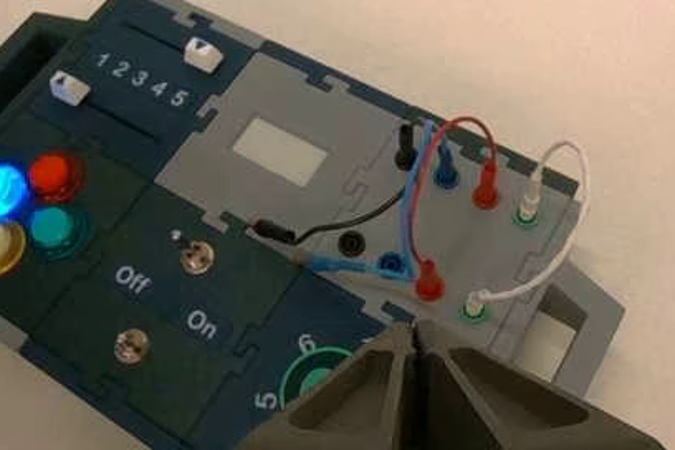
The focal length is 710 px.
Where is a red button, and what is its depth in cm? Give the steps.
Position in the image: (55, 171)
Edge pixels: (28, 177), (81, 177)
Size in the image = 81 - 28 = 53 px
Real size ≈ 2.7 cm
Depth = focal length · real size / size in the image = 710 · 2.7 / 53 = 36.2 cm
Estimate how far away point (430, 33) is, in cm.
51.0
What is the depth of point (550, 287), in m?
0.34
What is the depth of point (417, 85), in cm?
49.2
